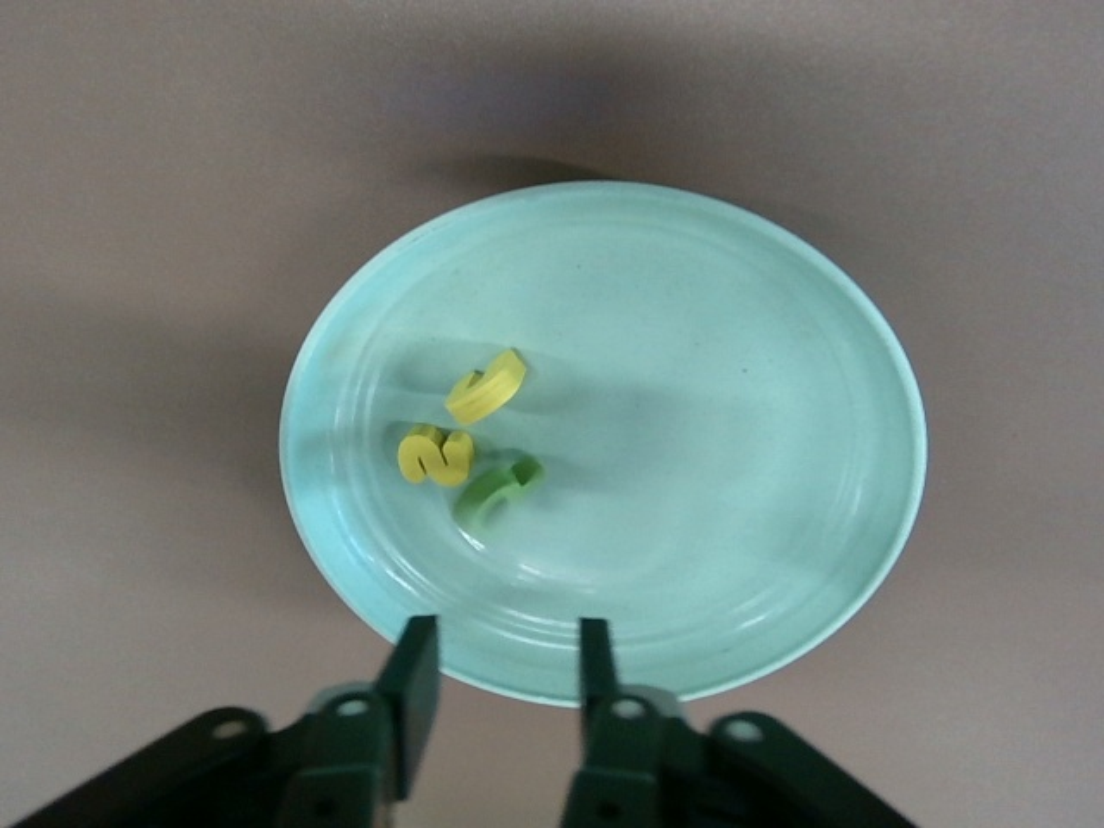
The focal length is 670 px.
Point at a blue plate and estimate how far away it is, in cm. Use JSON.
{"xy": [718, 413], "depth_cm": 21.7}
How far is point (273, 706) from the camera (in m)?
0.31
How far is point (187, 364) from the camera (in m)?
0.22
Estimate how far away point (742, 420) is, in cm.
21.8
